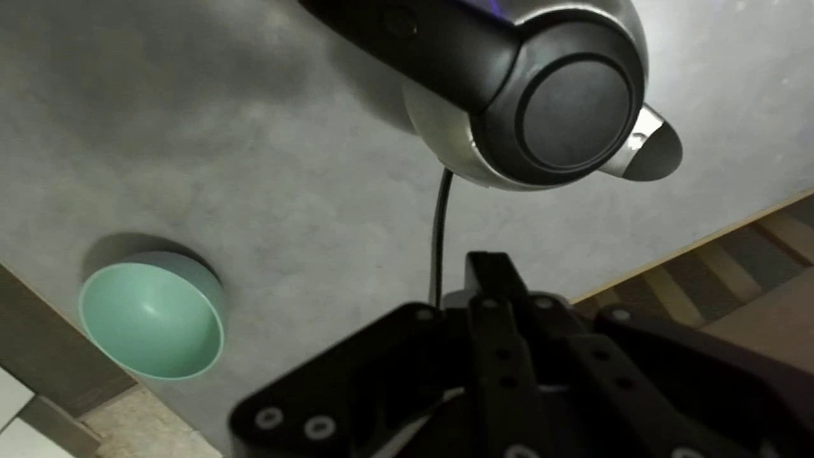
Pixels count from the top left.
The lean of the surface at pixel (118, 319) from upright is 29°.
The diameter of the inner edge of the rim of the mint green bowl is 13.7 centimetres.
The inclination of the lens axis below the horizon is 64°.
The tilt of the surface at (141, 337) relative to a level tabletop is 58°.
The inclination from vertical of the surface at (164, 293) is 78°.
